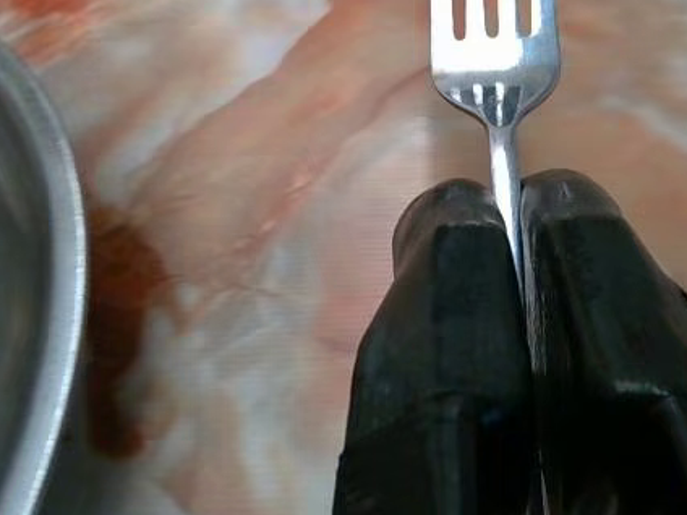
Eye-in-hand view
* **depth of the silver fork at (496, 68) (cm):** 11.7
* **estimated depth of the surface at (64, 263) (cm):** 11.1
* **the surface at (101, 426) range from camera (cm):** 13.4
